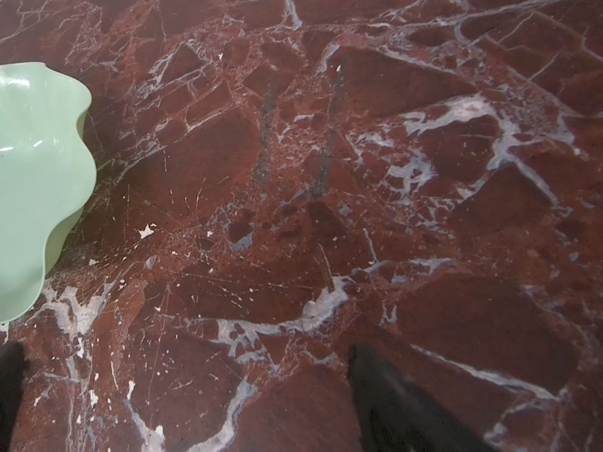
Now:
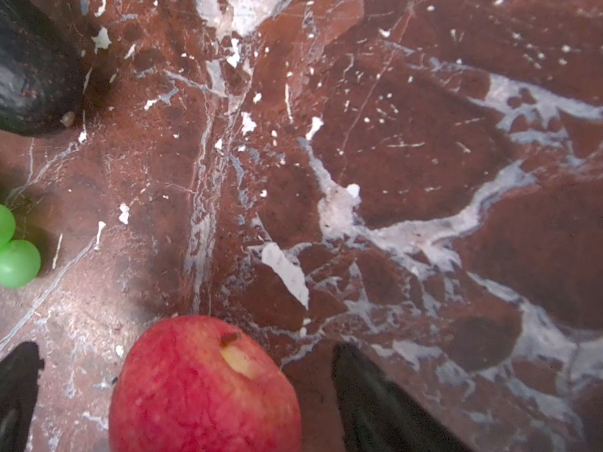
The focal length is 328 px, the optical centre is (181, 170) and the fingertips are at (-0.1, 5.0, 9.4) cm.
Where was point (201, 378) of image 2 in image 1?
out of view
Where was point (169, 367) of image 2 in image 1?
out of view
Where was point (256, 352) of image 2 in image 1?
out of view
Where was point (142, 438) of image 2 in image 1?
out of view
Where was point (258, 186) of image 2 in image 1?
[105, 446]
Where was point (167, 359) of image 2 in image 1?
out of view
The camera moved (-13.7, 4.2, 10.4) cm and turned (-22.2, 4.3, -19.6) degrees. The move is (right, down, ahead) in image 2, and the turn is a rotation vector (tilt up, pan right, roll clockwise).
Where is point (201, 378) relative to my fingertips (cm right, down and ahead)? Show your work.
Same point in image 1: out of view, so can't triangulate
Depth ~ 9.1 cm
Right of the camera ~ 0.6 cm
Down from the camera ~ 5.4 cm
From the fingertips = (right, down, depth) - fingertips = (0.6, 5.4, 9.1) - (-0.1, 5.0, 9.4) = (0.7, 0.4, -0.3) cm
Is that point where the fingertips would close? yes
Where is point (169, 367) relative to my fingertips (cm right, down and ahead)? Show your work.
Same point in image 1: out of view, so can't triangulate
Depth ~ 9.4 cm
Right of the camera ~ -0.3 cm
Down from the camera ~ 5.3 cm
From the fingertips = (right, down, depth) - fingertips = (-0.3, 5.3, 9.4) - (-0.1, 5.0, 9.4) = (-0.2, 0.3, 0.0) cm
Is that point where the fingertips would close? yes
